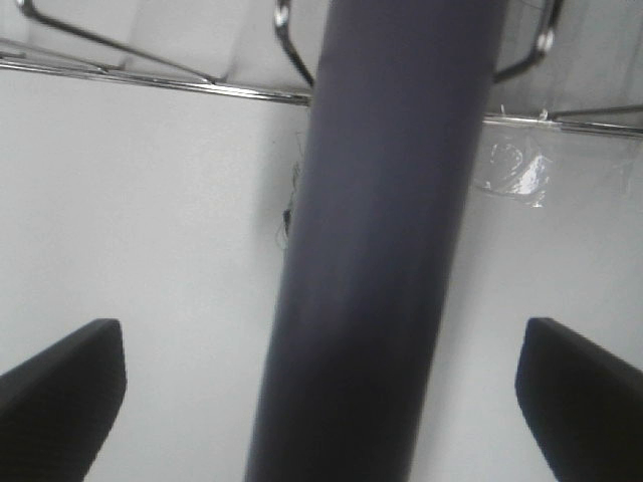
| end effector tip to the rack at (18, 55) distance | 0.16 m |
